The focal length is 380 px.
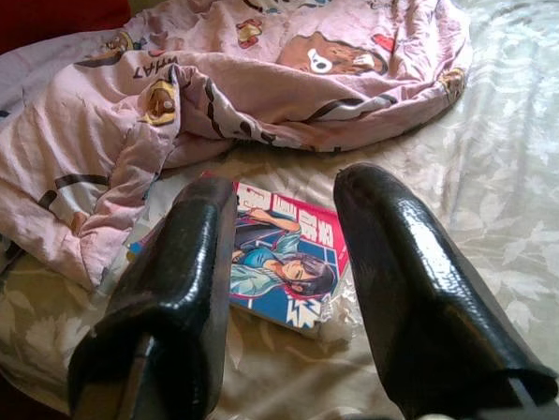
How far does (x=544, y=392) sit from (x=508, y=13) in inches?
38.79

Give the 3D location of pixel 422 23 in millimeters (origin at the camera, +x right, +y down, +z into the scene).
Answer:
(269, -349, 705)

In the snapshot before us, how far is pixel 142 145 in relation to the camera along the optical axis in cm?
42.5

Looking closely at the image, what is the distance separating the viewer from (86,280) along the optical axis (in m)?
0.37

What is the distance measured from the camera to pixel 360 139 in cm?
50.0

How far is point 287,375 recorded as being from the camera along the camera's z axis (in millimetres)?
313

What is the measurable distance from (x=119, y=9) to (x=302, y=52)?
1.401ft

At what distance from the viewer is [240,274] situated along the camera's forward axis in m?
0.37

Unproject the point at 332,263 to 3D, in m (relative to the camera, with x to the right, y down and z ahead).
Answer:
(0.052, 0.053, 0.370)

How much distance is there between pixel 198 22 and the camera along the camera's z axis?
78.8cm

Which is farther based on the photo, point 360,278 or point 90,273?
point 90,273

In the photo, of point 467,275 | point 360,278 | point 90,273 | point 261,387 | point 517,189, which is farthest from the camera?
point 517,189

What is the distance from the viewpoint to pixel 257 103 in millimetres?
491

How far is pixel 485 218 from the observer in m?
0.42

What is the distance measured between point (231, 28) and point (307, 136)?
1.260 feet

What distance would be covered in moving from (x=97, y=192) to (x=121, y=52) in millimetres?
245

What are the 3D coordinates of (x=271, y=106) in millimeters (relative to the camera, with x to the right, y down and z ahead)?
(-11, -134, 491)

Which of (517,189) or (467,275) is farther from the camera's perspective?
(517,189)

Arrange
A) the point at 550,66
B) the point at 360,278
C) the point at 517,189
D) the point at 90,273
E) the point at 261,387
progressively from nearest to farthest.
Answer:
1. the point at 360,278
2. the point at 261,387
3. the point at 90,273
4. the point at 517,189
5. the point at 550,66

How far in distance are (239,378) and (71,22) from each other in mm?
732

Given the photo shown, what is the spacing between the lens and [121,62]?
538 millimetres

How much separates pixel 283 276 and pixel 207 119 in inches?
9.45
